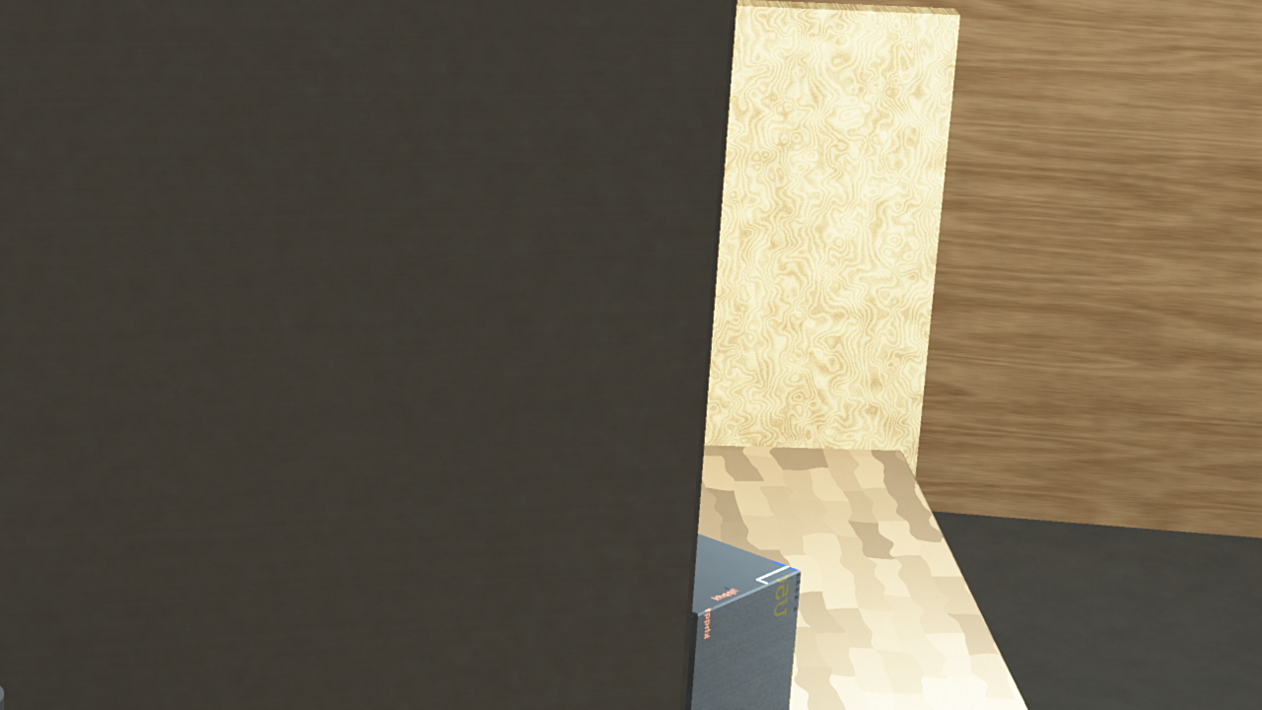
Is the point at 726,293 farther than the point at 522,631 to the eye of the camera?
Yes

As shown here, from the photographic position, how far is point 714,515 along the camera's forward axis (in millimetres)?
2029

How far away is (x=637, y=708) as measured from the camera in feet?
3.911

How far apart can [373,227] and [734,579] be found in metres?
0.336

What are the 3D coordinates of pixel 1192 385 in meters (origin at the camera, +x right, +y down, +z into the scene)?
(0.772, 0.041, 4.340)

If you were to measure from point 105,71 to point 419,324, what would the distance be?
0.476ft

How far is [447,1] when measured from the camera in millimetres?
1079

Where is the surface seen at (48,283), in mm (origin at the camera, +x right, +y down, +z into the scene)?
(-197, -24, 1069)

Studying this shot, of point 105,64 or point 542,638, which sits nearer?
point 105,64

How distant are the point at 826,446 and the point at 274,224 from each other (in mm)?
1110

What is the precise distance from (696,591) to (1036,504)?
3102 mm

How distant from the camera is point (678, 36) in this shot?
3.638ft

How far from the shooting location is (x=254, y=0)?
1.059 meters

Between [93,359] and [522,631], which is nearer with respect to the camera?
[93,359]

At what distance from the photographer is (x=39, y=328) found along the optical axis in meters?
1.073

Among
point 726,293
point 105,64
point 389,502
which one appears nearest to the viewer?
point 105,64

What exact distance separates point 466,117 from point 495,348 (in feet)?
0.283

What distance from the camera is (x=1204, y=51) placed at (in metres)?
4.193

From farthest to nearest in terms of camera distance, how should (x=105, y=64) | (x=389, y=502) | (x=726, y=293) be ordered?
(x=726, y=293)
(x=389, y=502)
(x=105, y=64)

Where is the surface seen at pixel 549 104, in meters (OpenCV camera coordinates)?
(-0.028, -0.088, 1.102)

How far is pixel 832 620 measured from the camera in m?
1.878

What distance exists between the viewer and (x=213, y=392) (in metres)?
1.099

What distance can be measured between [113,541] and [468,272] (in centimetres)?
15.6
